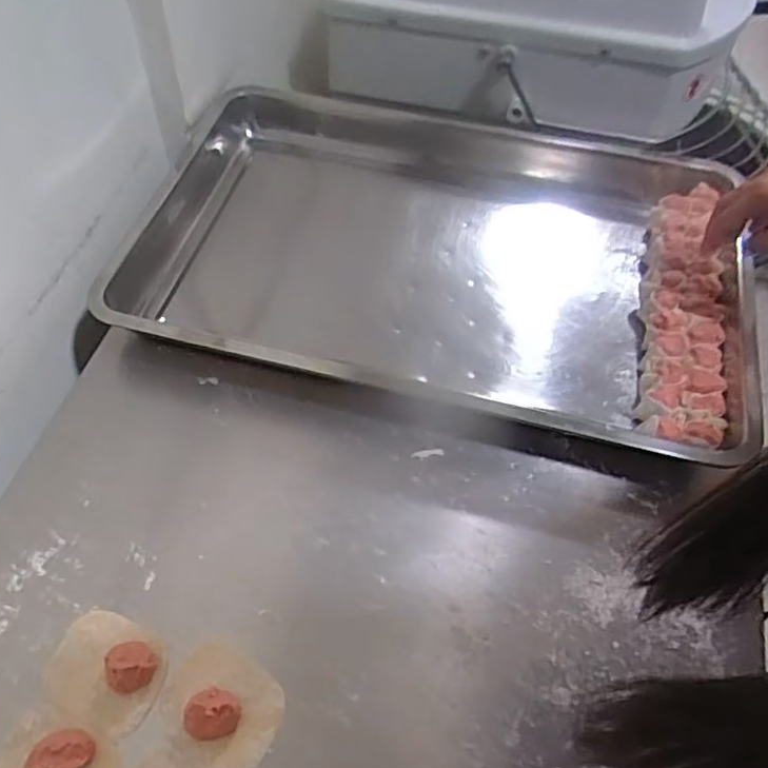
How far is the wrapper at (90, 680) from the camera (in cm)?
47.9
